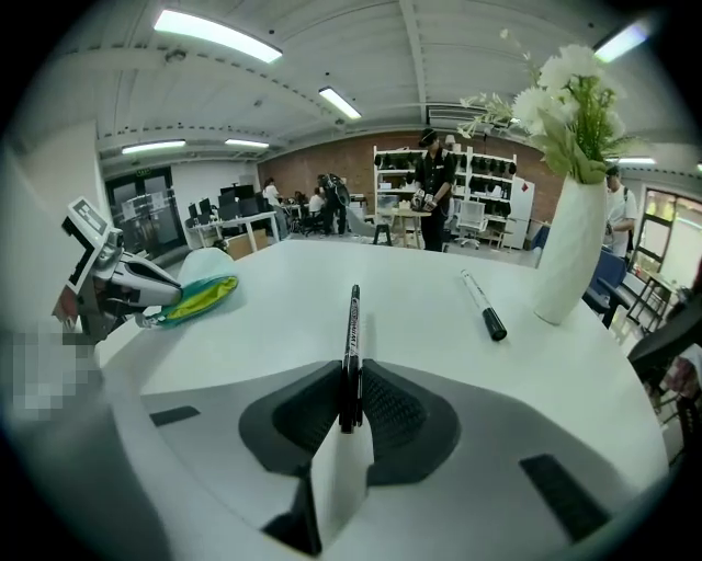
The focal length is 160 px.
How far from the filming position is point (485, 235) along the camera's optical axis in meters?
2.910

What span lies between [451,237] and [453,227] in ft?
0.725

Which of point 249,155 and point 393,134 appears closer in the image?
point 393,134

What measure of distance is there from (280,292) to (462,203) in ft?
11.677

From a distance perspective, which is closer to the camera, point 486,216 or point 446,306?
point 446,306

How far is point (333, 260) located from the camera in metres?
0.366

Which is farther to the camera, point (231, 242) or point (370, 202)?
point (370, 202)

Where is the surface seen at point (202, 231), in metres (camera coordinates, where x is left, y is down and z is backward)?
(3.557, -1.161, -3.077)

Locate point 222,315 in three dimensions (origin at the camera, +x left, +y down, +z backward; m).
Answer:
(0.189, 0.051, -0.204)

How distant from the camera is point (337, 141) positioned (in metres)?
3.744

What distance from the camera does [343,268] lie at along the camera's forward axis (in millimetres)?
323

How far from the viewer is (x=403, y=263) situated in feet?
1.083

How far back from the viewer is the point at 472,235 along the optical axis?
2.973 meters

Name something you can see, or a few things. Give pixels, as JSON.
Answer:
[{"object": "black pen", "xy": [354, 322]}]

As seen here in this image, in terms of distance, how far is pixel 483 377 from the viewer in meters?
0.110

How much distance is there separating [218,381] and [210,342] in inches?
2.59

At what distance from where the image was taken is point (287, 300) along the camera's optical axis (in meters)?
0.233

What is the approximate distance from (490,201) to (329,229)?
3661mm
